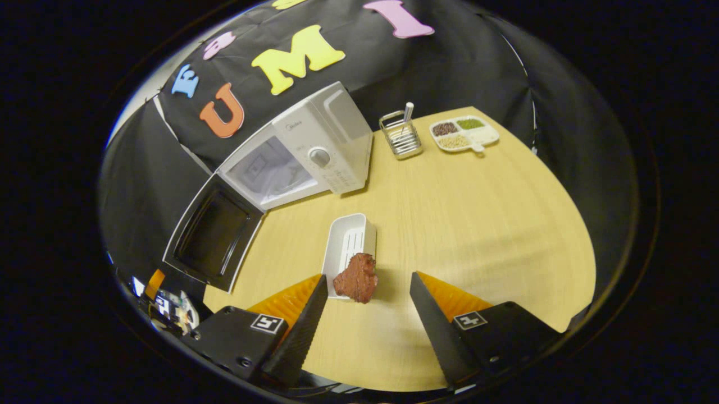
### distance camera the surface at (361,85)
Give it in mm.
530

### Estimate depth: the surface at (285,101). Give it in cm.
58.8

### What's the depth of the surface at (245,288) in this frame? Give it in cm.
36.3

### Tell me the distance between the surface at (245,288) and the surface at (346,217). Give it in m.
0.378

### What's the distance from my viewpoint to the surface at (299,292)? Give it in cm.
11.1

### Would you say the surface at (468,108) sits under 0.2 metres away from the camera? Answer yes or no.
No

